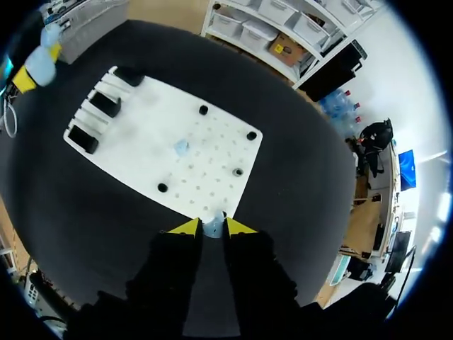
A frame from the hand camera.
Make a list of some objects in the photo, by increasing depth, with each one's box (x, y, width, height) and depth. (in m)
white pegboard: [64, 67, 199, 155], 0.188 m
cardboard box: [269, 33, 37, 34], 1.041 m
white shelf: [206, 27, 93, 56], 1.206 m

